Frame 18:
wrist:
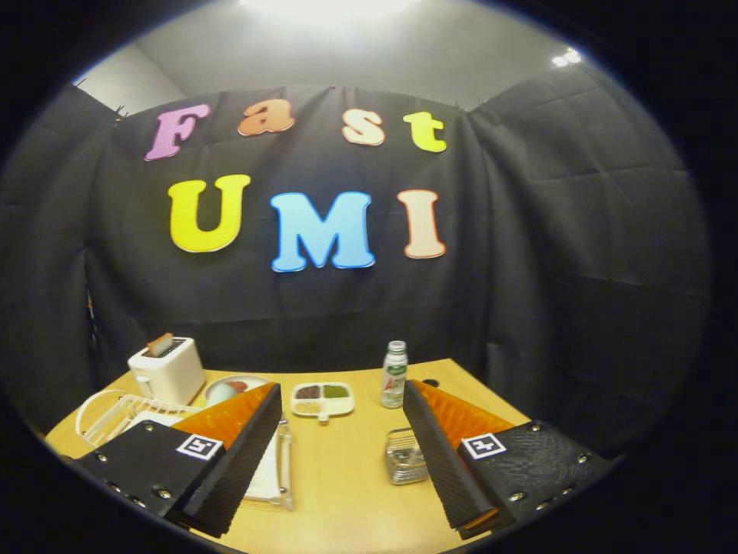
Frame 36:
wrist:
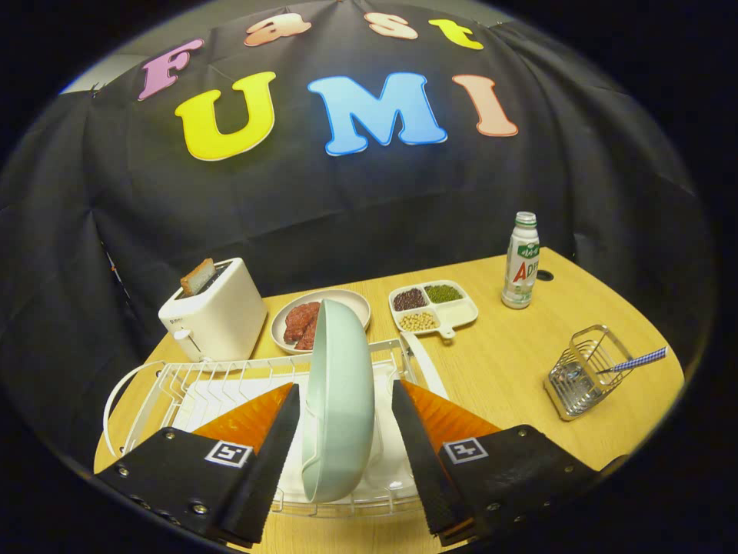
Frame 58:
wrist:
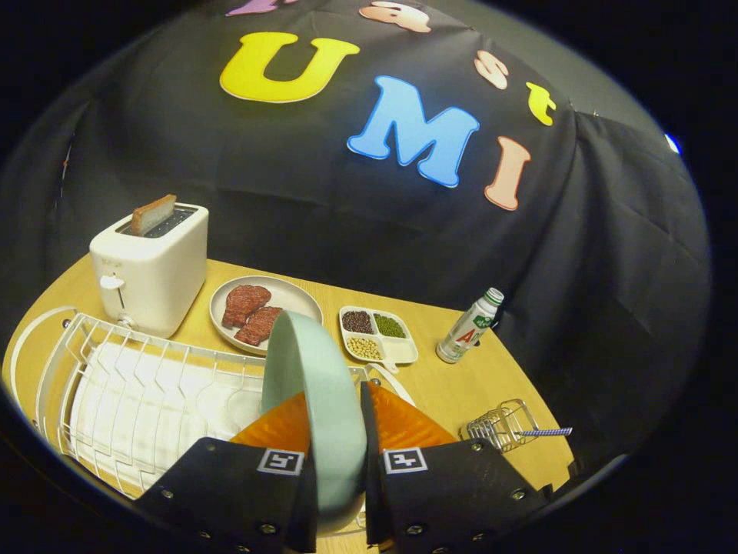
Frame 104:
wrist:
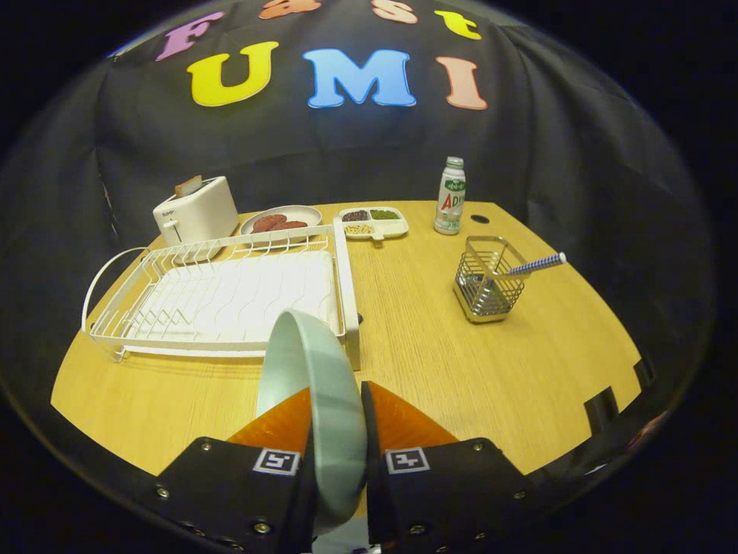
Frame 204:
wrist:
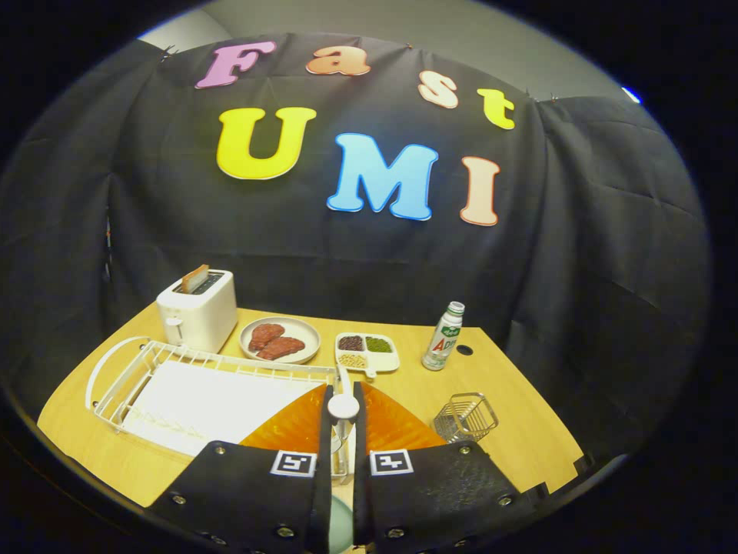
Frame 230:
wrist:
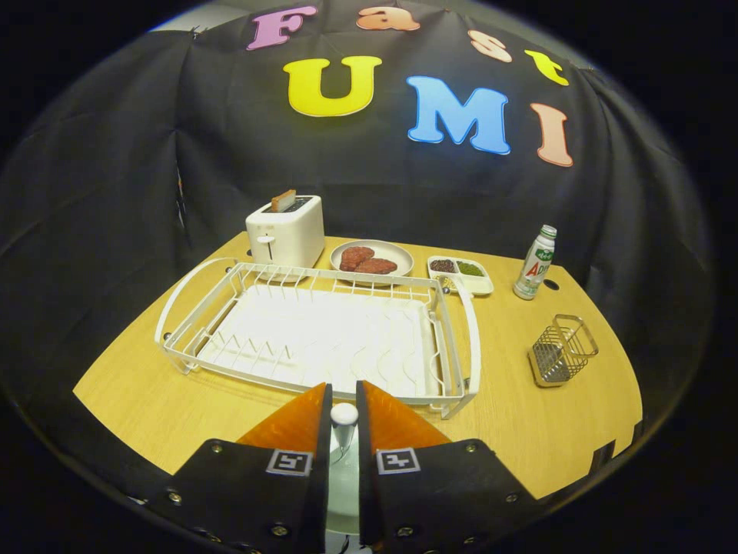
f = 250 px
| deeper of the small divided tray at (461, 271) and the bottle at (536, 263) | The small divided tray. |
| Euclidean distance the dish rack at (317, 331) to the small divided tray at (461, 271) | 39.3 cm. |
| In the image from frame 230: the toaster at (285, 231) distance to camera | 46.2 cm. |
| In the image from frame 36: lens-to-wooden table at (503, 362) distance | 32.1 cm. |
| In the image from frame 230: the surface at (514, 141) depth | 66.5 cm. |
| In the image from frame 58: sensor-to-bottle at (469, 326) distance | 45.8 cm. |
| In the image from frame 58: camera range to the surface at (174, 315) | 27.3 cm. |
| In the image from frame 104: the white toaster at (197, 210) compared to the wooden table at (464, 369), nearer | The wooden table. |
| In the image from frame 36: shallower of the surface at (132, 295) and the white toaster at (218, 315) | The white toaster at (218, 315). |
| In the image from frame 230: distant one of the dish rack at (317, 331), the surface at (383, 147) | The surface at (383, 147). |
